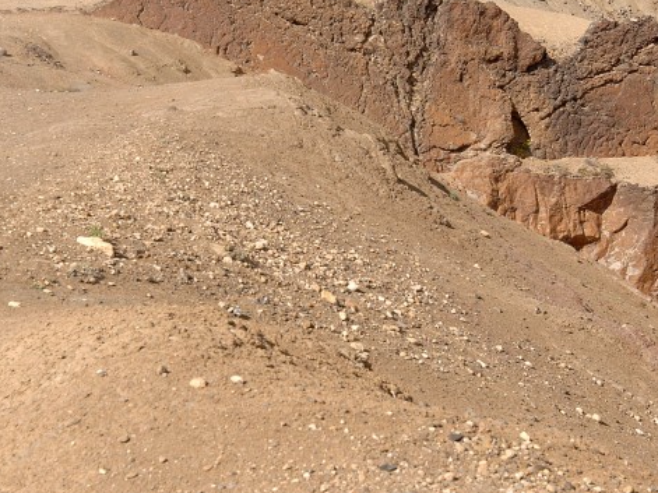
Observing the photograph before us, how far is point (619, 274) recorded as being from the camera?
14.4 m

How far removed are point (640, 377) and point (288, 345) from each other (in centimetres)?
398

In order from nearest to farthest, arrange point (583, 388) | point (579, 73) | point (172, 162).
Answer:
point (583, 388) < point (172, 162) < point (579, 73)

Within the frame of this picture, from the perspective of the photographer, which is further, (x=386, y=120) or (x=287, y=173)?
(x=386, y=120)

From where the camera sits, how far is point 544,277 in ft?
40.4

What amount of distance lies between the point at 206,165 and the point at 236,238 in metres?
1.42

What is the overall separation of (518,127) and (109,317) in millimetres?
10050

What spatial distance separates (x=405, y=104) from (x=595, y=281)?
15.5 feet

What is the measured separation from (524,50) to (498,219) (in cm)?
341

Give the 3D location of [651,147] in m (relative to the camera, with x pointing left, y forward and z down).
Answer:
(-4.74, 16.09, -1.46)

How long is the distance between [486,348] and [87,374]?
3791 millimetres

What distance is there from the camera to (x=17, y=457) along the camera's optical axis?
6.50 metres

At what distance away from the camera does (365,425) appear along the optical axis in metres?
6.85

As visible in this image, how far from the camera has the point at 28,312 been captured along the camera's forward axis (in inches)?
325

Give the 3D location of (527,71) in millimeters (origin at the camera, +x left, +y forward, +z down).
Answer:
(-2989, 16438, -2648)

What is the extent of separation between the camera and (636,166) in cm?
1505

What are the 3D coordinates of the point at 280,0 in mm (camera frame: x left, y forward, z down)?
(795, 17097, -3925)

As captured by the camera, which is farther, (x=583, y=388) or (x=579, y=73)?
(x=579, y=73)

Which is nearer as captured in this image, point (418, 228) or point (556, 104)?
point (418, 228)

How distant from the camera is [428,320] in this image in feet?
31.4

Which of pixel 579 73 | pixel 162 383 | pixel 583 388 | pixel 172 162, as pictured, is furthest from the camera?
pixel 579 73

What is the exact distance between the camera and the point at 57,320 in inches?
312

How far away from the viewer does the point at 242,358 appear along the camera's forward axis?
7453 mm
